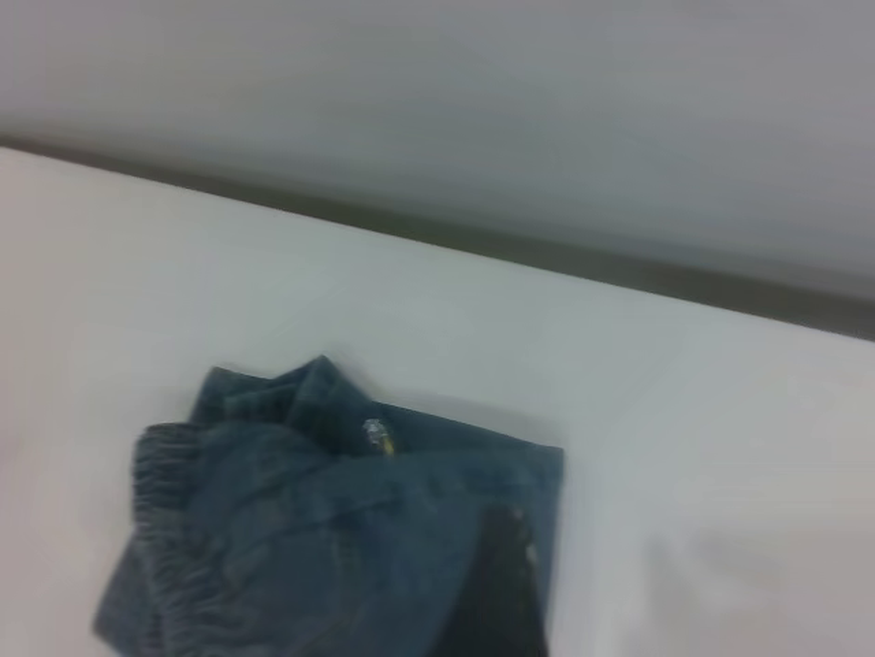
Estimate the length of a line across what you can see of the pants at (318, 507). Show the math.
Real size: about 26.6 cm
Edges: (133, 507), (557, 507)
Apparent size = 557 - 133 = 424 px
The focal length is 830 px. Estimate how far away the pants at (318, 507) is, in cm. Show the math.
Distance from the camera = focal length * real size / apparent size = 830 * 26.6 / 424 = 52.1 cm
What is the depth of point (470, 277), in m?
0.567
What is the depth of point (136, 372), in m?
0.583
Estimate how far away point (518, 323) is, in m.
0.547
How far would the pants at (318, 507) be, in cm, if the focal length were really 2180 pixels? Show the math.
Distance from the camera = focal length * real size / apparent size = 2180 * 26.6 / 424 = 136.8 cm
